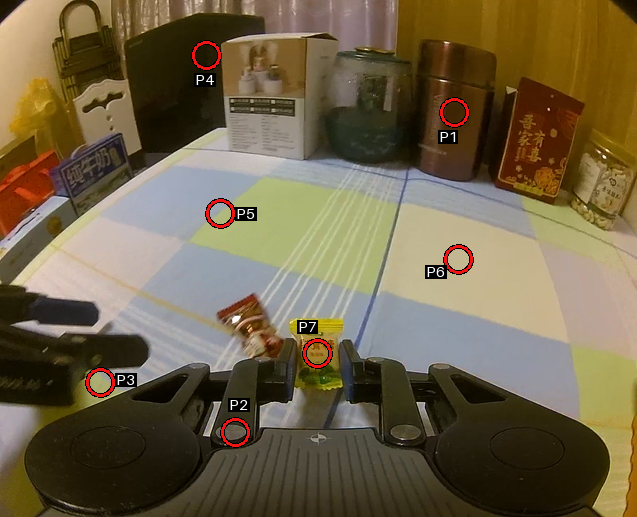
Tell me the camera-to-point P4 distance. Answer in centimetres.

50.6 centimetres.

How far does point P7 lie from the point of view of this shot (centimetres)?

13.9 centimetres.

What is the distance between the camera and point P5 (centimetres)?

30.2 centimetres.

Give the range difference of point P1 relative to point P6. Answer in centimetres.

6.6 centimetres.

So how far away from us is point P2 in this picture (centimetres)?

5.7 centimetres.

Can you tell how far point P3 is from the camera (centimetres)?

15.5 centimetres.

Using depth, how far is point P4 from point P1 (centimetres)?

54.7 centimetres.

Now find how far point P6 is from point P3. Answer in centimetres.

30.8 centimetres.

